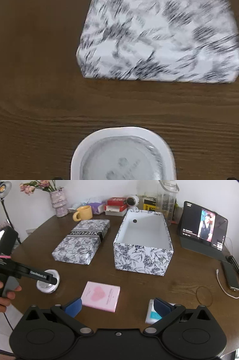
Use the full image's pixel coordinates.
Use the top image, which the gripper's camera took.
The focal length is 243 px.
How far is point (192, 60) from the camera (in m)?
0.214
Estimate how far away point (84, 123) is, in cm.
22.7
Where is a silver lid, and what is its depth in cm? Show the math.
Location: (123, 179)
Edge pixels: (70, 179), (176, 179)
Size in pixels = 176 - 70 = 106 px
Real size: about 8.1 cm
Distance = focal length * real size / size in pixels = 243 * 8.1 / 106 = 18.6 cm
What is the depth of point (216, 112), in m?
0.229
